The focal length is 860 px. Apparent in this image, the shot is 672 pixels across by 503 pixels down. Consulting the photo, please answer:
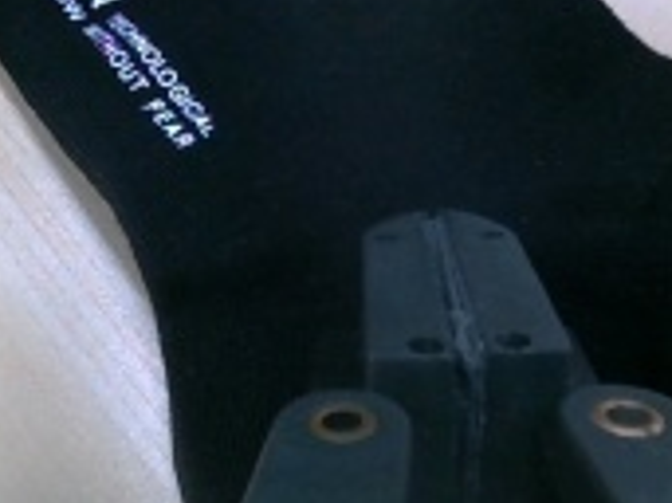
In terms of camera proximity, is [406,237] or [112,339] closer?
[406,237]

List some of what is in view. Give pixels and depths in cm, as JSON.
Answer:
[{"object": "sock", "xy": [371, 60], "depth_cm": 12.5}]

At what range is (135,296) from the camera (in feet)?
0.363

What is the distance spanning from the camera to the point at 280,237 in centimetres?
10.1

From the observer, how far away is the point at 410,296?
0.083 meters

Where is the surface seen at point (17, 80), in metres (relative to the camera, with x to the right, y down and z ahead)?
(-0.049, -0.026, 0.133)

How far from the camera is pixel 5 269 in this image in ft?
0.405

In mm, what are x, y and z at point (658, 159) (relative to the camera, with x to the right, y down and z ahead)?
(41, -12, 107)

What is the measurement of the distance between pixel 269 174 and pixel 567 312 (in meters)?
0.040

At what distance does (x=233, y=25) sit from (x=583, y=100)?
5.3 cm

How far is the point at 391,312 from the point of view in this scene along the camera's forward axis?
8.0cm

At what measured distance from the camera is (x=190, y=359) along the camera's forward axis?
0.316 ft

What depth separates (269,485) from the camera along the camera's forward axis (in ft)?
0.205

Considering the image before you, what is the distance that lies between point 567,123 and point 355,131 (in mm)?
29

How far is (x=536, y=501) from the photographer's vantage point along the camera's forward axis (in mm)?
76

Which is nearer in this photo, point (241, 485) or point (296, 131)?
point (241, 485)
